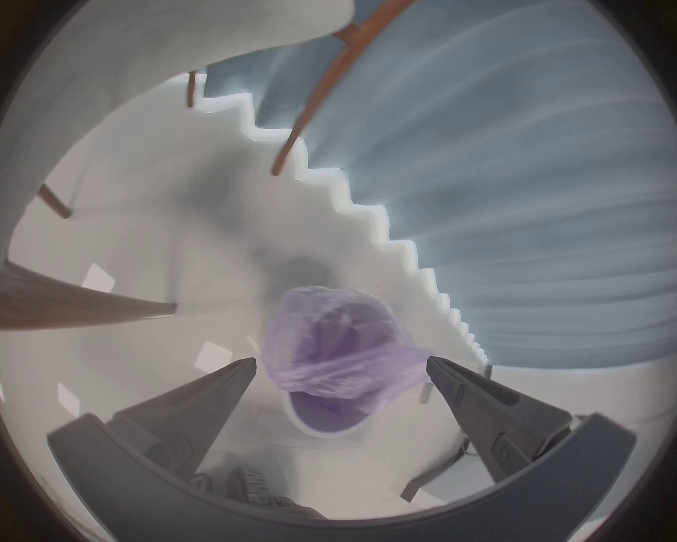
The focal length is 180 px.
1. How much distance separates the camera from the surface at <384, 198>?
0.582m
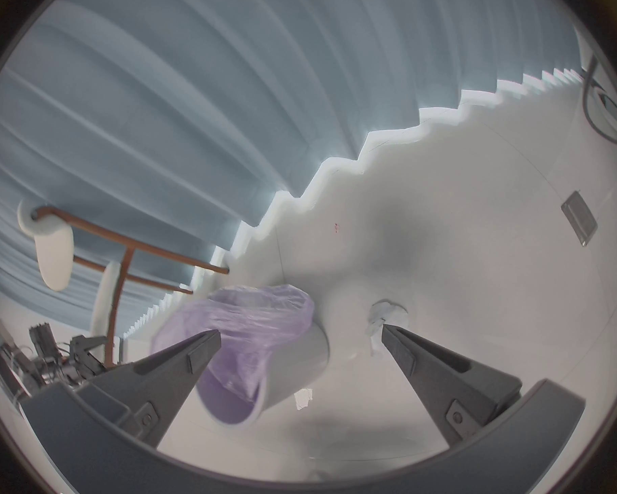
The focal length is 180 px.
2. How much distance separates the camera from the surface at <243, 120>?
0.369m
